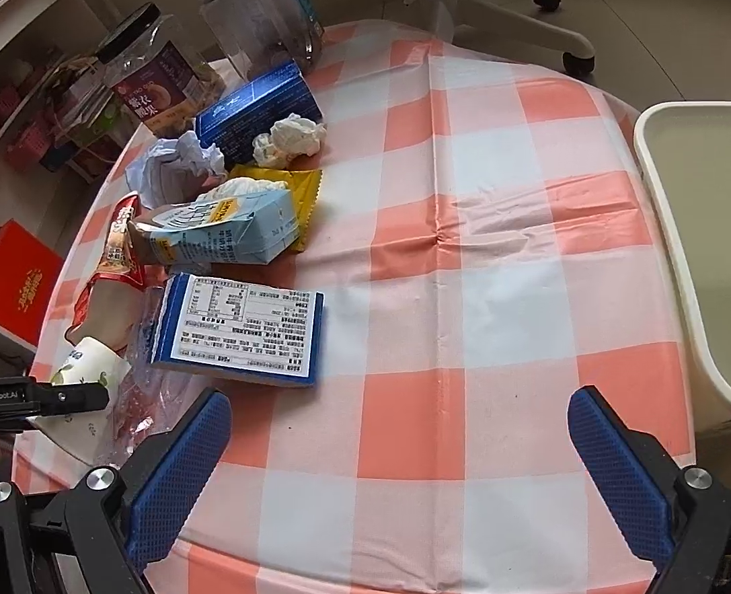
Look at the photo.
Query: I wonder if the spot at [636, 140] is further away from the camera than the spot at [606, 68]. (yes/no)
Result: no
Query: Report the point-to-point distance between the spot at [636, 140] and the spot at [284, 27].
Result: 353mm
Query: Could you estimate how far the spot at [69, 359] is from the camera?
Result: 242mm
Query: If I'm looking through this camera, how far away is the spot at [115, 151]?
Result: 1163mm
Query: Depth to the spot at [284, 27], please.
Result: 363mm
